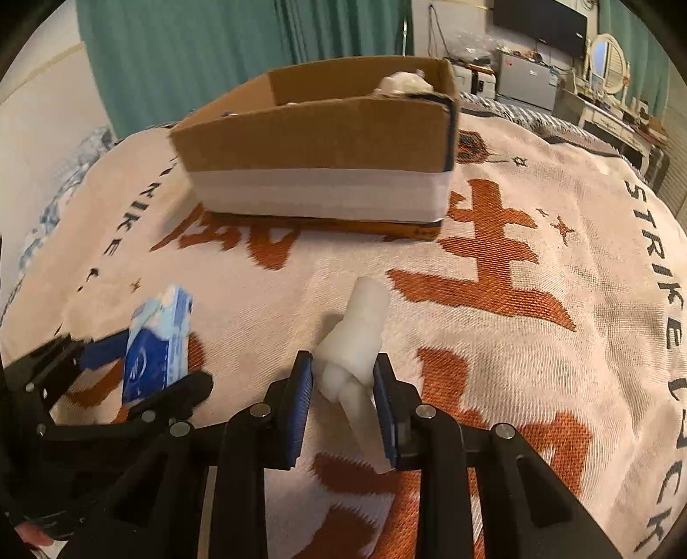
The blanket near [538, 346] — depth (mm)? A rough figure will do. Number only.
Answer:
125
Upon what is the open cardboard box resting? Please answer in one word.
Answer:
Blanket
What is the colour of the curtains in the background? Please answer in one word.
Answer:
Green
Does point [453, 113] sit beyond the 55 millimetres mark from the camera? Return a boolean.
Answer:
true
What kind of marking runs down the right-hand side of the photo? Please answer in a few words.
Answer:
Dark capital letters
